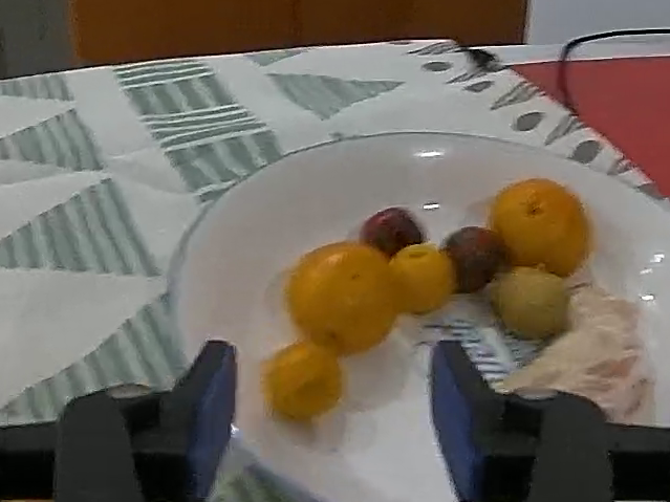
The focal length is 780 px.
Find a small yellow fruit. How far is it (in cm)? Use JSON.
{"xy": [305, 374], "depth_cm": 23.3}
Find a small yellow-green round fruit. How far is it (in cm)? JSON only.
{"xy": [533, 304], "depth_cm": 27.3}
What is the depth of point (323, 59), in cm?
49.1
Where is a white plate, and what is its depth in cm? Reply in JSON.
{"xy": [370, 460], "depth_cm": 22.8}
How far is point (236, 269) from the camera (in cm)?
26.7
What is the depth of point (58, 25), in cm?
158.5
